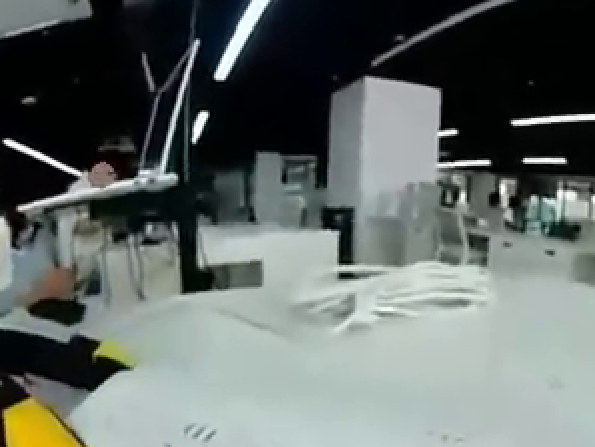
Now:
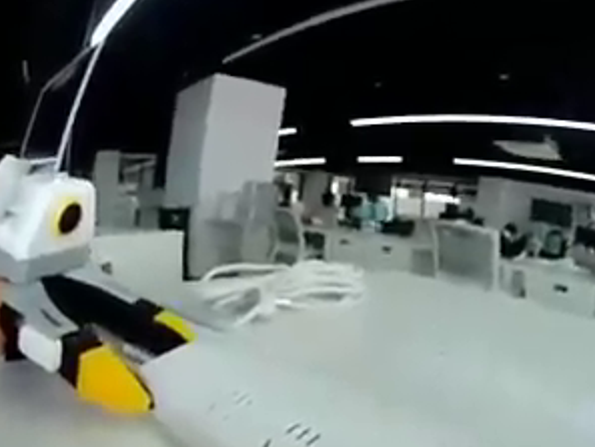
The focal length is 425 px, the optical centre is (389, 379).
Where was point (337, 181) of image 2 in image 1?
[504, 183]
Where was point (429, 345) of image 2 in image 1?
[550, 367]
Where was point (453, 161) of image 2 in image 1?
out of view
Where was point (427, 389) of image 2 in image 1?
[520, 431]
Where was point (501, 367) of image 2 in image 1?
out of view
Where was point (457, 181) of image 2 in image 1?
out of view
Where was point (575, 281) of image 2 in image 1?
out of view
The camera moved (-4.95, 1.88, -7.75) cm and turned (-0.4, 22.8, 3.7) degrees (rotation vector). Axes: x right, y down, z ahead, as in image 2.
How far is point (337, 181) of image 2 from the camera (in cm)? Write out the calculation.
Same point in image 1: (504, 183)
Lens distortion: too large to triangulate
Depth ≈ 452.4 cm
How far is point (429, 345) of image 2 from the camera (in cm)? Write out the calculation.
Same point in image 1: (550, 367)
Lens distortion: too large to triangulate
Depth ≈ 43.8 cm
